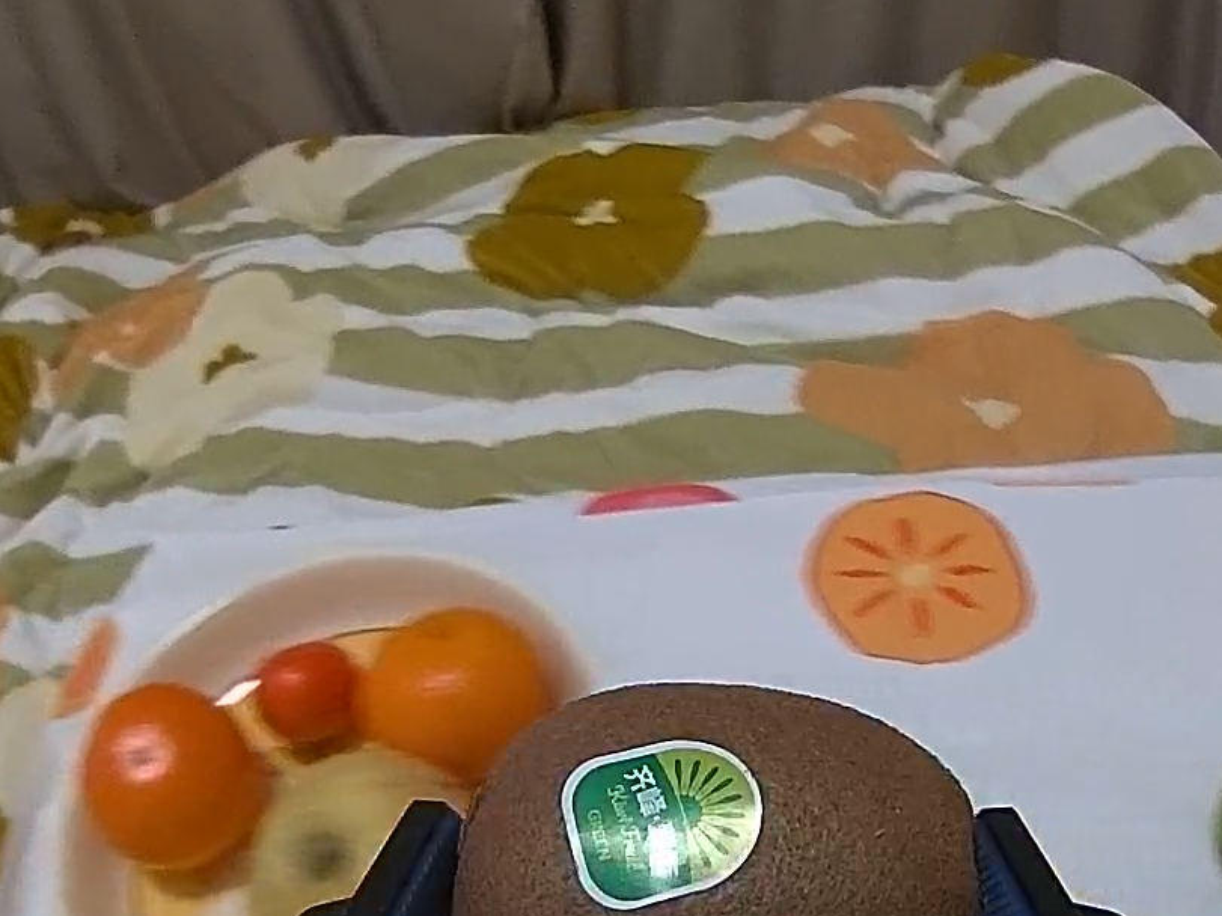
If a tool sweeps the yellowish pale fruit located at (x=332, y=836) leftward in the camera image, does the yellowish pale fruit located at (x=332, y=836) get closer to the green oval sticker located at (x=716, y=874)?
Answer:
no
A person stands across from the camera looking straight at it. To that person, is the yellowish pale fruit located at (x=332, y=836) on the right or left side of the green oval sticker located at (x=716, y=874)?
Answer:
right
